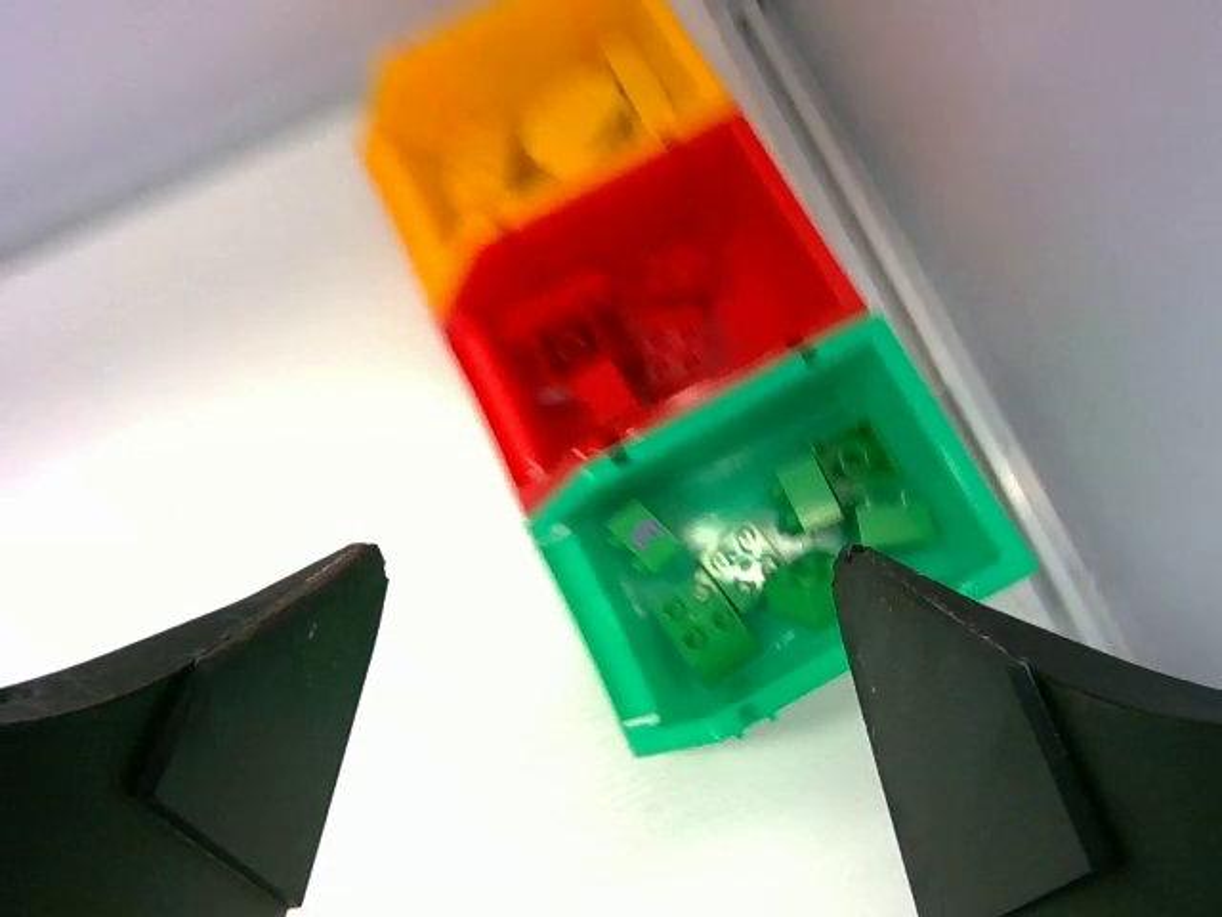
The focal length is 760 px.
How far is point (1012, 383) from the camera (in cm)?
38.8
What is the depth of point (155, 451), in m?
0.444
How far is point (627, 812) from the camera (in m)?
0.363
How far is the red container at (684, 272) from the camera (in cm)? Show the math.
True span: about 17.7 cm
Edges: (477, 396), (799, 204)
Span in the image = sqrt((799 - 477)^2 + (396 - 204)^2) = 375 px
Distance from the camera = focal length * true span / span in the image = 760 * 17.7 / 375 = 35.9 cm
